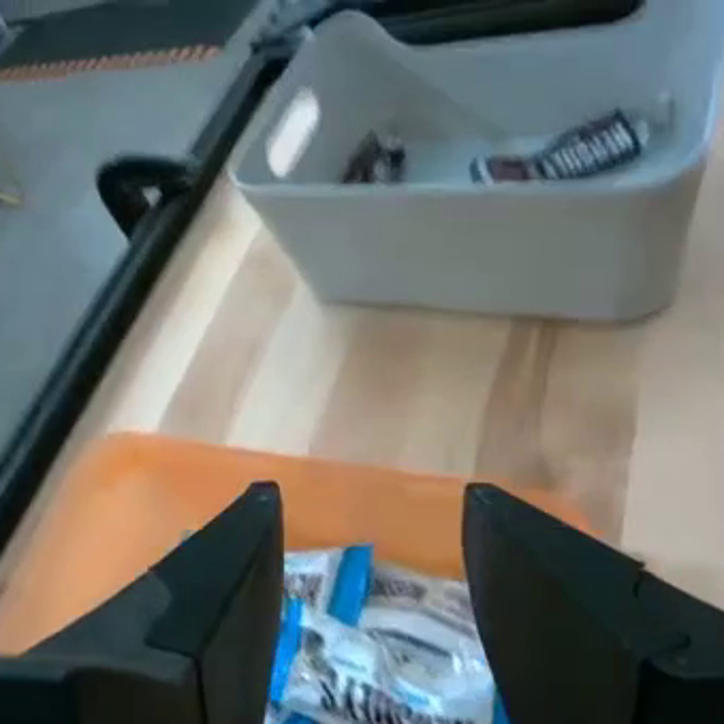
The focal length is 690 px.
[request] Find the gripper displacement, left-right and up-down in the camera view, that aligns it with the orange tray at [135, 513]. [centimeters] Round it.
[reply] 8 cm to the left, then 8 cm down
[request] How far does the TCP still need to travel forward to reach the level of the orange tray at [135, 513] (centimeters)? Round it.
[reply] 14 cm
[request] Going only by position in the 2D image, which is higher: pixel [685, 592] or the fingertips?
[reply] the fingertips
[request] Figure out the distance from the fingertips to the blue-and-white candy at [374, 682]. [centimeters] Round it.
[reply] 12 cm
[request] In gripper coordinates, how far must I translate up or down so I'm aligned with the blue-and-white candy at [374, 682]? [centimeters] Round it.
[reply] 10 cm down
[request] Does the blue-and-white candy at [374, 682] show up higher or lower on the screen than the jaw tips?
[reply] lower
